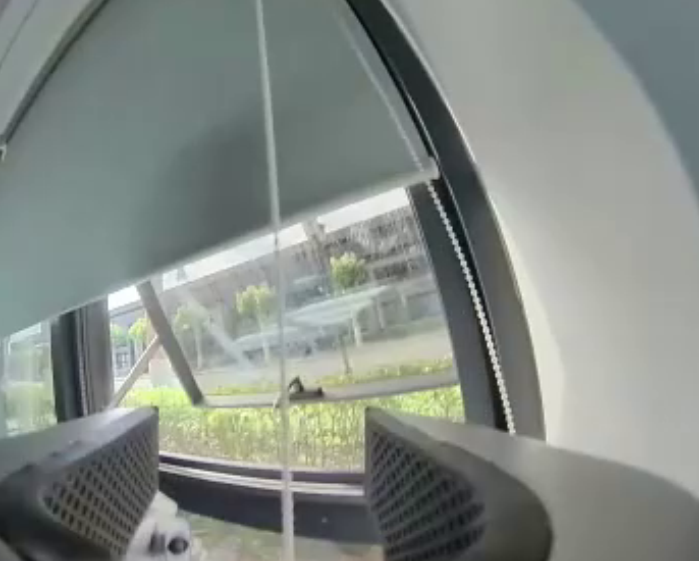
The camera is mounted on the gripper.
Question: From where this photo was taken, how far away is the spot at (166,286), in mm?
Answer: Its depth is about 850 mm.

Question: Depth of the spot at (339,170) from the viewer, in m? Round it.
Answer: Roughly 0.37 m.

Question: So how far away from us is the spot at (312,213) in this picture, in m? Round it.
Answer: I'd estimate 0.38 m.

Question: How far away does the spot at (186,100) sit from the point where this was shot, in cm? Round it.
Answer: 46 cm from the camera.

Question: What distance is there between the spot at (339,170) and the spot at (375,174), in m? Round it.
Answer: The distance is about 0.05 m.

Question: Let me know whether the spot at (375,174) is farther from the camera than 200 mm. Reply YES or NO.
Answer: YES.

